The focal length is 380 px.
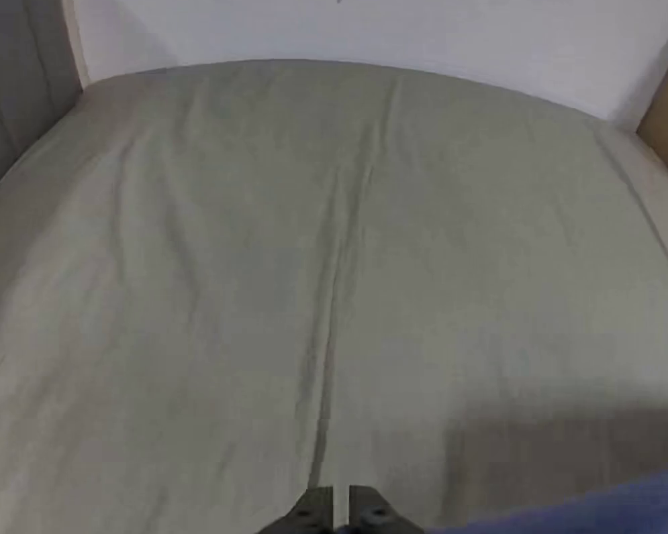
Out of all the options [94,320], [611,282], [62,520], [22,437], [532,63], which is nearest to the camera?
[62,520]

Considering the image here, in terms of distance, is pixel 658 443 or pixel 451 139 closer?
pixel 658 443

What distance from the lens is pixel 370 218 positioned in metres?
0.414

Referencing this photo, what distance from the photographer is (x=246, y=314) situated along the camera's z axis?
313mm

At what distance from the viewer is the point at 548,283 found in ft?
1.232

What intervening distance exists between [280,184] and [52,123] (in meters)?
0.570

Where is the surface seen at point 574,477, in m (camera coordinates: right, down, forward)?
(0.194, 0.160, 0.232)

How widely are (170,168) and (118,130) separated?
193mm

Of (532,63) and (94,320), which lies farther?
(532,63)

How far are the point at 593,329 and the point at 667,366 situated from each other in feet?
0.386

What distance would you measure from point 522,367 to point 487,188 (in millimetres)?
271

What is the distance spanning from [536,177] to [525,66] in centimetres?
49.7

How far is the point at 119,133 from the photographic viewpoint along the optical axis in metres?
0.544

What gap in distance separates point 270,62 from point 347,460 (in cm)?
82.1

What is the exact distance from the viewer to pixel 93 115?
605 millimetres

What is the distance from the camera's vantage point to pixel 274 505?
0.211 meters

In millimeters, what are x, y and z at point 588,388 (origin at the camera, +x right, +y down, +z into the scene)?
(237, 103, 289)

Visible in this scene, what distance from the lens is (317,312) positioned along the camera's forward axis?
321 millimetres

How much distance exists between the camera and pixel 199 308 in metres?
0.315

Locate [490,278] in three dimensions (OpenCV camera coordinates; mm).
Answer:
(159, 8, 369)

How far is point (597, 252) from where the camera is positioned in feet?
1.404

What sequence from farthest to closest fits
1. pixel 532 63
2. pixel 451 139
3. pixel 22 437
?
pixel 532 63
pixel 451 139
pixel 22 437

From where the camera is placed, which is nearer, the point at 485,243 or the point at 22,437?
the point at 22,437
